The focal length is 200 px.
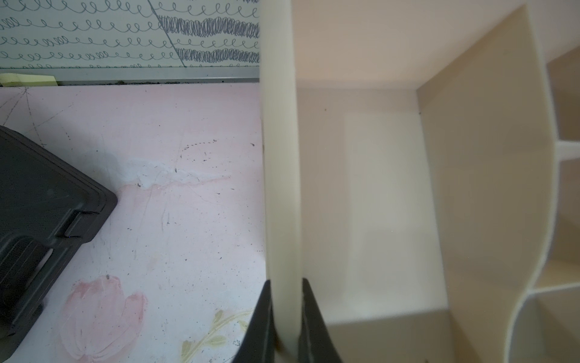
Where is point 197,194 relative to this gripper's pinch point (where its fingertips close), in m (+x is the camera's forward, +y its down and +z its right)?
(0.226, -0.025, -0.139)

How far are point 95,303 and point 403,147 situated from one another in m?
0.429

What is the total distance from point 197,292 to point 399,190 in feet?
0.988

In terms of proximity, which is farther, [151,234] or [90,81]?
[90,81]

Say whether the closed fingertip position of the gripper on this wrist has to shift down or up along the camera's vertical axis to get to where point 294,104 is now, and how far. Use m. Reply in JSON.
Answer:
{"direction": "up", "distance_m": 0.074}

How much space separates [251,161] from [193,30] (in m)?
0.196

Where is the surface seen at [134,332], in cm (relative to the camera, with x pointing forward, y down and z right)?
(28.6, 20.6, -21.2)

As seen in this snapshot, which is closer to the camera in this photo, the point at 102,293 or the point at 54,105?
the point at 102,293

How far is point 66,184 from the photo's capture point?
0.246 metres

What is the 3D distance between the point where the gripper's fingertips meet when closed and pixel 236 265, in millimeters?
243

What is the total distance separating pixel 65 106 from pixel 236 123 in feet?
0.861

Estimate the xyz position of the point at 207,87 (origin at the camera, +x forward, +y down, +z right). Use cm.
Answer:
(34.8, -14.2, -13.5)

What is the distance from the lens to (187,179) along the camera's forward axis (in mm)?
322

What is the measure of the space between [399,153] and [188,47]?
342 millimetres

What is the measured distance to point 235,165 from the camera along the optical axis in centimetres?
33.4

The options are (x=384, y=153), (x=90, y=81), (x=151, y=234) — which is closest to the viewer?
(x=384, y=153)

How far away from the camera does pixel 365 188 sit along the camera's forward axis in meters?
0.166

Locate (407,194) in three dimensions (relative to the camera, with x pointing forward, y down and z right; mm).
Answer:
(171, 14, 103)

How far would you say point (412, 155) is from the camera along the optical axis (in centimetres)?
17.4

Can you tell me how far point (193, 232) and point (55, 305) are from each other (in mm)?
198

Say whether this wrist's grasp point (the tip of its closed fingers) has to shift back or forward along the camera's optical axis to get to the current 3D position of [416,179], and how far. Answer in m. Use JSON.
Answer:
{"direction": "forward", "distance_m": 0.077}

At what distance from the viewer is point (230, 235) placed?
0.318 meters

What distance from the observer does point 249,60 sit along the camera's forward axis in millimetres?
363

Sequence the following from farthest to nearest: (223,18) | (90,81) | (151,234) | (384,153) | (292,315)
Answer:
1. (90,81)
2. (151,234)
3. (223,18)
4. (384,153)
5. (292,315)

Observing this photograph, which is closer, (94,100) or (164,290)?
(164,290)

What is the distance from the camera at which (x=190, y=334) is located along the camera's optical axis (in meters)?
0.293

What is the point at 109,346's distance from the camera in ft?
0.919
